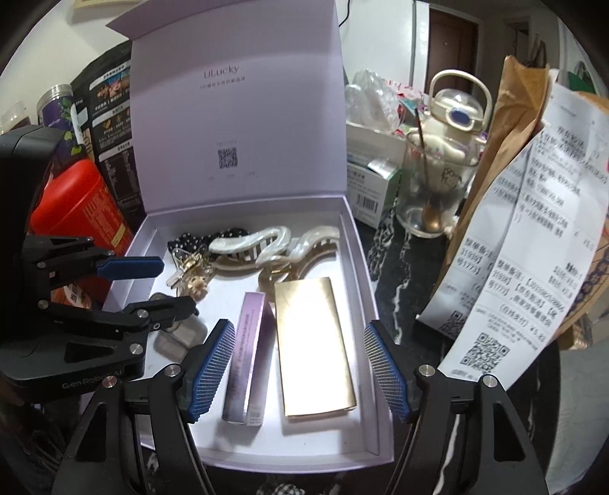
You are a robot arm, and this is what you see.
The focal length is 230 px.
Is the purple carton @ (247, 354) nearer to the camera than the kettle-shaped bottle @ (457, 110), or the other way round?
The purple carton

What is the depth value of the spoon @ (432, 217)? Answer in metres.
About 0.252 m

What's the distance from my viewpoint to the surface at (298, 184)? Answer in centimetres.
About 21.6 cm

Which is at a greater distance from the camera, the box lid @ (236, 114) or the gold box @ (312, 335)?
The box lid

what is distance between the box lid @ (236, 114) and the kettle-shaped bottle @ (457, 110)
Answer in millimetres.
About 267 mm

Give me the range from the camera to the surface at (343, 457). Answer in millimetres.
About 123 mm

